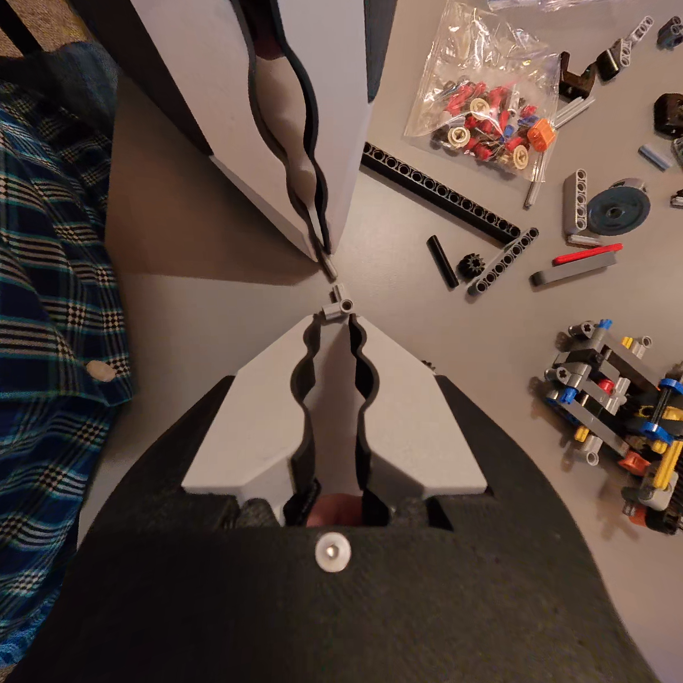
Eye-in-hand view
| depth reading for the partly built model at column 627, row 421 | 168mm |
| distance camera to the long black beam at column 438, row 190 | 172mm |
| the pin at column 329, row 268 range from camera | 157mm |
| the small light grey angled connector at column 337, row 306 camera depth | 154mm |
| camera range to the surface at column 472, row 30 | 186mm |
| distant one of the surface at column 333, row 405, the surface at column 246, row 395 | the surface at column 333, row 405 |
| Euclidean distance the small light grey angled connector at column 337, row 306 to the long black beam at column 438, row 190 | 91mm |
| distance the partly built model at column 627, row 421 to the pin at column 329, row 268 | 185mm |
